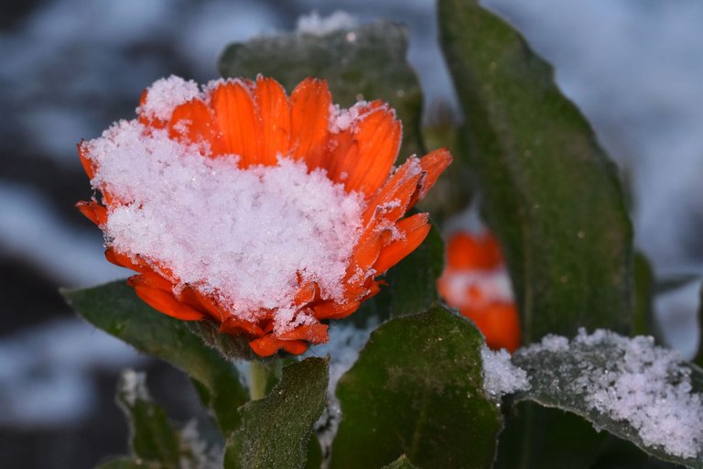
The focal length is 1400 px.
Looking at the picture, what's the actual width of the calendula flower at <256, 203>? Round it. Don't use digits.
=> five centimetres
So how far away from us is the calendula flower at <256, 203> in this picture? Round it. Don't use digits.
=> nineteen centimetres
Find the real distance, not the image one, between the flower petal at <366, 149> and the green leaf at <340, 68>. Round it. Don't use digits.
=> six centimetres
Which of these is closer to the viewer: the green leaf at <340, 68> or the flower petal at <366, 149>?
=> the flower petal
